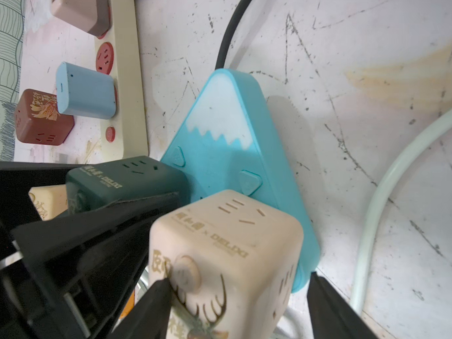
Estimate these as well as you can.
Forward distance along the tool axis, fingertips to the brown cube?
0.252 m.
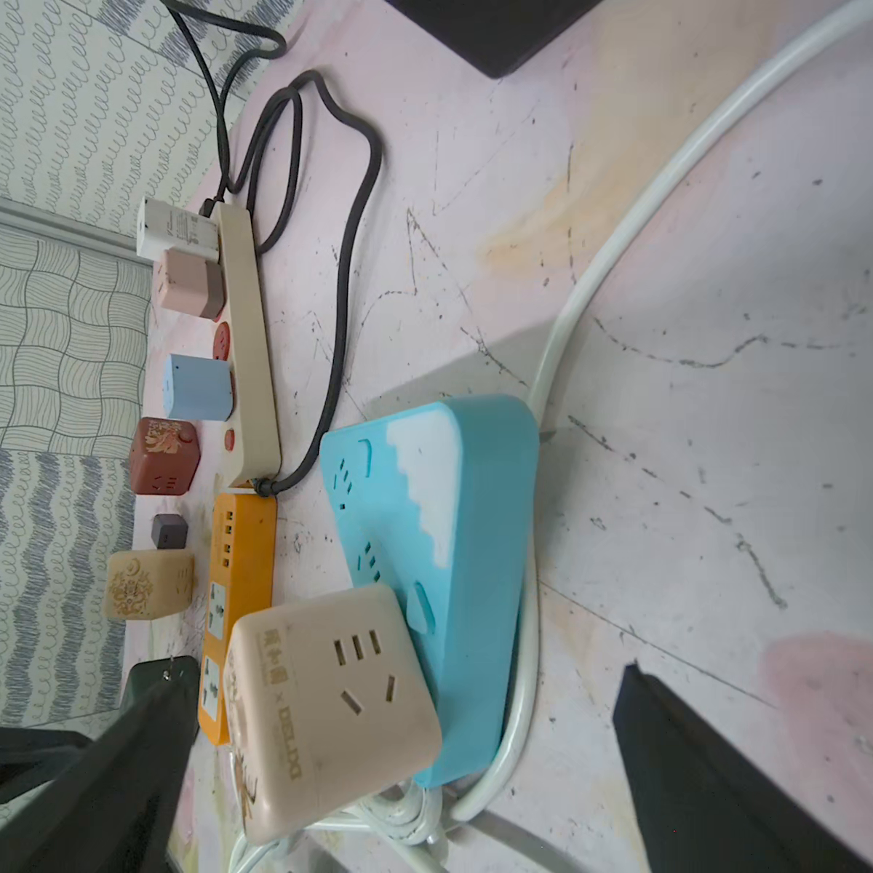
Forward distance along the tool axis, fingertips to the beige cube at pixel (x=154, y=574)?
0.286 m.
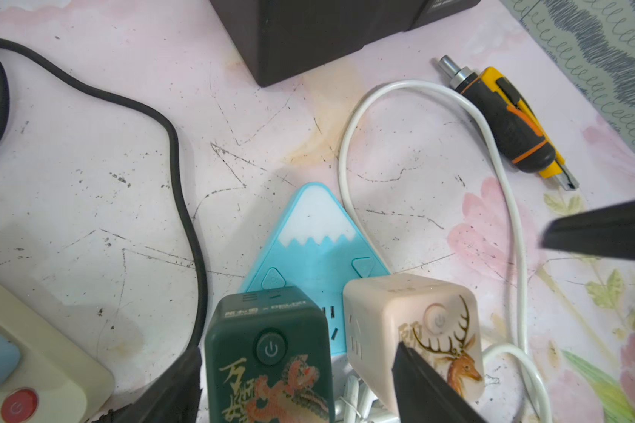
Forward distance along the tool axis, fingertips to the orange strip at pixel (x=544, y=142)?
0.196 m.
